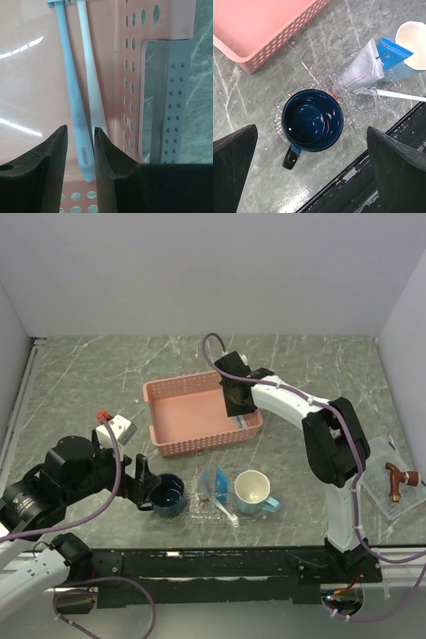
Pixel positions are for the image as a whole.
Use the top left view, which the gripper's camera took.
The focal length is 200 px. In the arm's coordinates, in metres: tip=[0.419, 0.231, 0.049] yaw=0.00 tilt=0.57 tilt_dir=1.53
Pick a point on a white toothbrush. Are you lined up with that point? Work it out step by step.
White toothbrush: at (89, 74)
Where the gripper would land: (80, 117)
Gap right in the picture ≈ 0.008 m
Gap up in the picture ≈ 0.038 m
Picture right, in the arm's axes = (cos(yaw), sin(yaw)) = (cos(0.00), sin(0.00)) = (1.000, 0.000)
Picture up, in the arm's axes = (-sin(yaw), cos(yaw)) = (0.000, 1.000)
Move = gap right × picture right + gap up × picture up = 0.008 × (1.000, 0.000) + 0.038 × (0.000, 1.000) = (0.008, 0.038) m
Goal = tip + move = (0.419, 0.231) + (0.008, 0.038) = (0.427, 0.269) m
Length of the move = √(0.008² + 0.038²) = 0.039 m
Lined up (within 0.02 m)? 0.039 ≥ 0.02, so no
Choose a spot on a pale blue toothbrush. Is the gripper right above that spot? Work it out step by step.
Pale blue toothbrush: at (71, 83)
Where the gripper would land: (80, 117)
Gap right in the picture ≈ -0.007 m
Gap up in the picture ≈ 0.030 m
Picture right, in the arm's axes = (cos(yaw), sin(yaw)) = (cos(0.00), sin(0.00)) = (1.000, 0.000)
Picture up, in the arm's axes = (-sin(yaw), cos(yaw)) = (0.000, 1.000)
Move = gap right × picture right + gap up × picture up = -0.007 × (1.000, 0.000) + 0.030 × (0.000, 1.000) = (-0.007, 0.030) m
Goal = tip + move = (0.419, 0.231) + (-0.007, 0.030) = (0.412, 0.261) m
Length of the move = √((-0.007)² + 0.030²) = 0.031 m
Lined up (within 0.02 m)? 0.031 ≥ 0.02, so no
